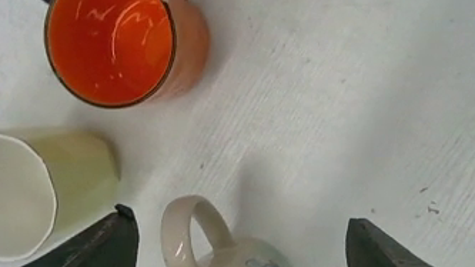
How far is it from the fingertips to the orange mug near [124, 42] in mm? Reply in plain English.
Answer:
It measures 312 millimetres.
